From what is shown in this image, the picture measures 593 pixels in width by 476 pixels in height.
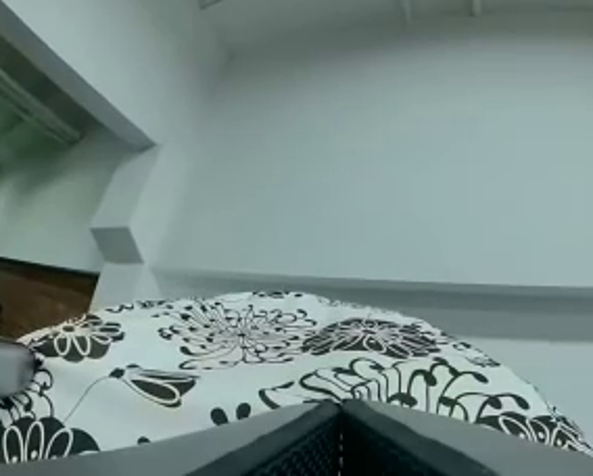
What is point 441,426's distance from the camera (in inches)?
3.04

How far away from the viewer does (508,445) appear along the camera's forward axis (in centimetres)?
6.1

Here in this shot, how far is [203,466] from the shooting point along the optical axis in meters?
0.07

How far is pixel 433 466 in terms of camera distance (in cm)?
5.9

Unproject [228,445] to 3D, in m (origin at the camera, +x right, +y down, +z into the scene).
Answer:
(-0.019, 0.054, 0.075)

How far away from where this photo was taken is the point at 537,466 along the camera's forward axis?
4.9cm

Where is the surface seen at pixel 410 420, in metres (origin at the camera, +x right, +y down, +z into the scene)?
(0.033, 0.056, 0.083)

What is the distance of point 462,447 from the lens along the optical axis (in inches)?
2.54

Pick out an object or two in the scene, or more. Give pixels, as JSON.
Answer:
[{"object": "cushion", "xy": [243, 343]}]

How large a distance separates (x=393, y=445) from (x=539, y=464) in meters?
0.04

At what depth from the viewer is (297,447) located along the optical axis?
78 mm

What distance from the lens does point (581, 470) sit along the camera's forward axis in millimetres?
43
